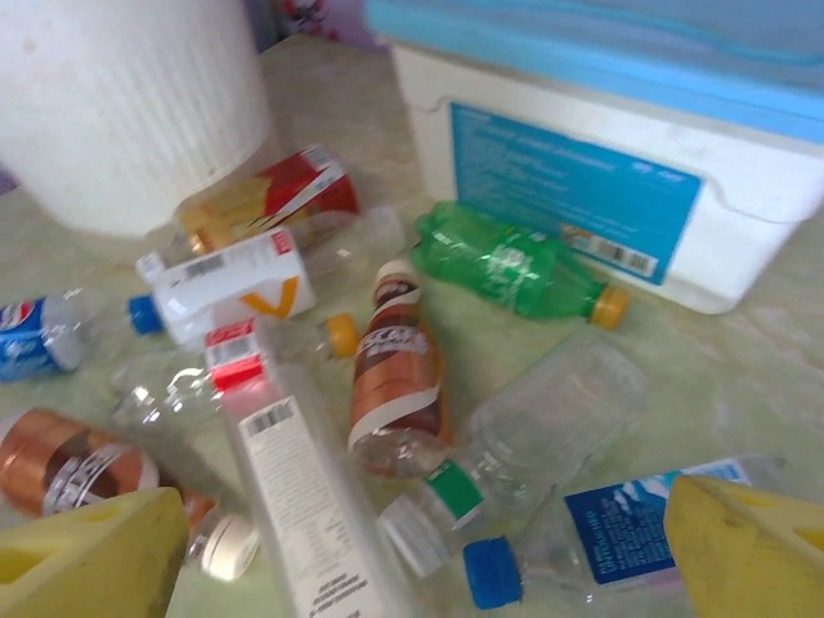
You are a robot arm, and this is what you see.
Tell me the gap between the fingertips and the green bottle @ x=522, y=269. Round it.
26 cm
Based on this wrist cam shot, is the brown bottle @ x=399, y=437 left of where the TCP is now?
yes
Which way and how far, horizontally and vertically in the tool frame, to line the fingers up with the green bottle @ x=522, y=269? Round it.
right: 7 cm, down: 5 cm
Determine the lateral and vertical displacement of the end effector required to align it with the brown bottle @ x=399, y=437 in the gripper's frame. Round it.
left: 1 cm, down: 10 cm
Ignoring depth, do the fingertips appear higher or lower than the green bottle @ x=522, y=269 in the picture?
lower
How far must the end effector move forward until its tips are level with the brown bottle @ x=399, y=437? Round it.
15 cm
